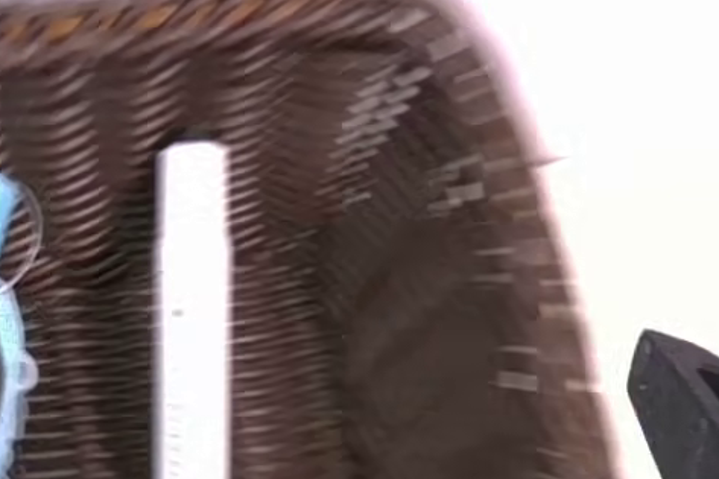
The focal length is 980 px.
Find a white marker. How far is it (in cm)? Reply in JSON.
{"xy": [193, 237], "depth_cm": 25.6}
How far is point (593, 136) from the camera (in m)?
0.338
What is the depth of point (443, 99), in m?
0.234
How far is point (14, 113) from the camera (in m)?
0.241
